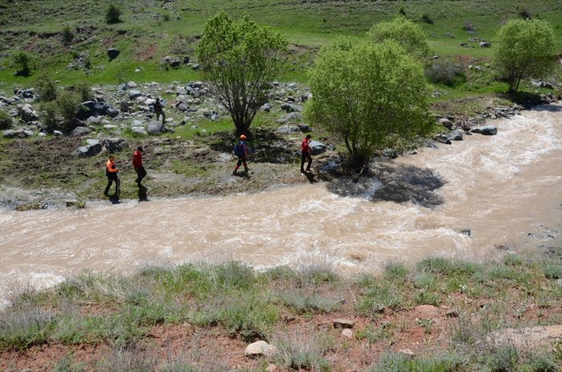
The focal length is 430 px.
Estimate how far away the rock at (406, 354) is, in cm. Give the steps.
Endpoints: (399, 350), (414, 356)
Real span ~ 28.9 cm
Apparent span = sqrt((414 - 399)**2 + (356 - 350)**2) = 16 px
Distance from the camera = focal length * real span / apparent span = 430 * 28.9 / 16 = 776.7 cm
